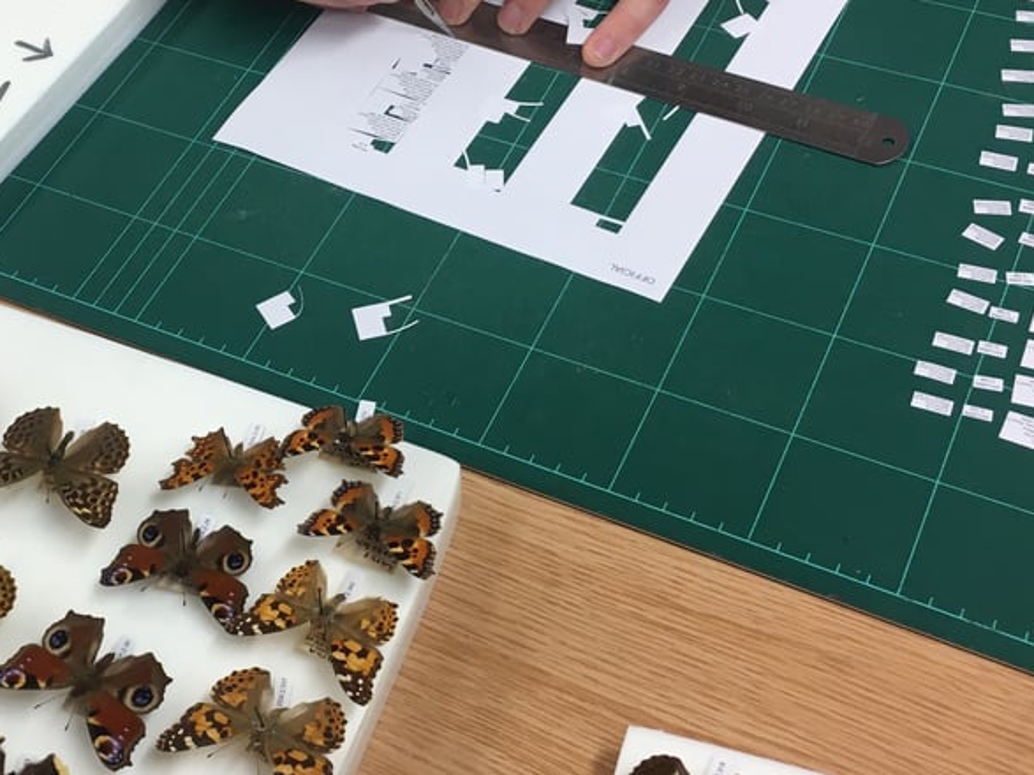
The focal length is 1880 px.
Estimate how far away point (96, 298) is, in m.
0.82
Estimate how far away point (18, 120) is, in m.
0.86
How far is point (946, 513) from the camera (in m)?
0.70
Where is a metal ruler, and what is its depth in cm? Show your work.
Location: (687, 85)
Edges: (370, 7), (906, 143)
Span in the image = √((906 − 370)² + (143 − 7)²) = 553 px
Physical span ≈ 24.6 cm
Distance from the camera = focal length × physical span / span in the image = 1880 × 24.6 / 553 = 83.6 cm
